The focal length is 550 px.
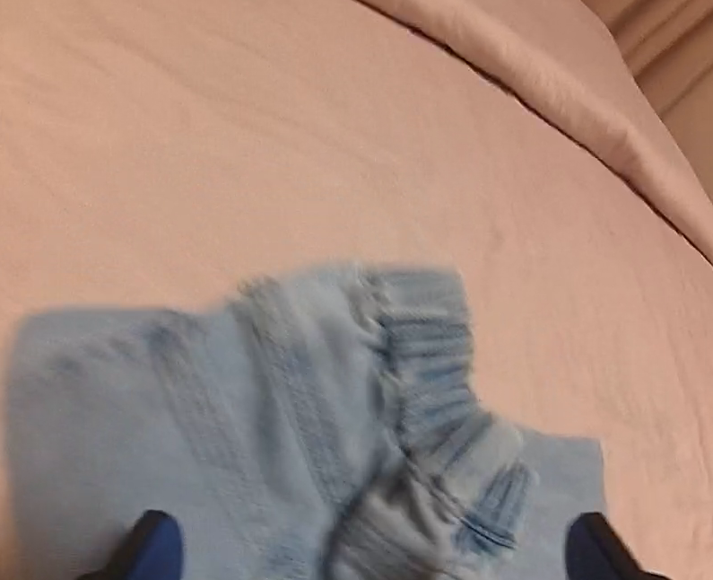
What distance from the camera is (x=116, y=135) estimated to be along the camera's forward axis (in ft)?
0.861

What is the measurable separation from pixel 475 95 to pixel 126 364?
53.2cm

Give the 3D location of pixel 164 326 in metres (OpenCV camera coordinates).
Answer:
(-0.070, 0.012, 0.193)

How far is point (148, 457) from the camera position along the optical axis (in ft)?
0.563

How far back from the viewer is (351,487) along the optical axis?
195 millimetres

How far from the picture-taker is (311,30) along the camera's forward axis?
0.465 m

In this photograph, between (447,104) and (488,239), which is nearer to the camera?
(488,239)

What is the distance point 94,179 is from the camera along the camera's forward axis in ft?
0.783

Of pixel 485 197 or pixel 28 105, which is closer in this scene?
pixel 28 105

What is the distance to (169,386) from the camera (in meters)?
0.183

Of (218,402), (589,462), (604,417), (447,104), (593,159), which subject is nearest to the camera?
(218,402)

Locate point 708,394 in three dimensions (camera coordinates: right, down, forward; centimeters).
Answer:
(40.7, 10.8, 53.3)

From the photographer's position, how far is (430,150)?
0.445 metres

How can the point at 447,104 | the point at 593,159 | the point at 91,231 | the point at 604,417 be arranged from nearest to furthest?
the point at 91,231
the point at 604,417
the point at 447,104
the point at 593,159

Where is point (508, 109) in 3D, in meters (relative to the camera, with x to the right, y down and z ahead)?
(0.183, -0.227, 0.641)

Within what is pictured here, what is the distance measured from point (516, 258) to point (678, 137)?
1.434 m

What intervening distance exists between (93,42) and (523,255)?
0.353 m

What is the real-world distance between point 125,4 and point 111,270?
0.249 m

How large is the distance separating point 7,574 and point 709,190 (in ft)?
5.478

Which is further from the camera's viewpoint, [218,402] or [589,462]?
[589,462]

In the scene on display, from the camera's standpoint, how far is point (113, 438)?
6.70 inches

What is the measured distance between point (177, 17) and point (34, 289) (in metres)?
0.267

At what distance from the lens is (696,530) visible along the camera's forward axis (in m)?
0.360
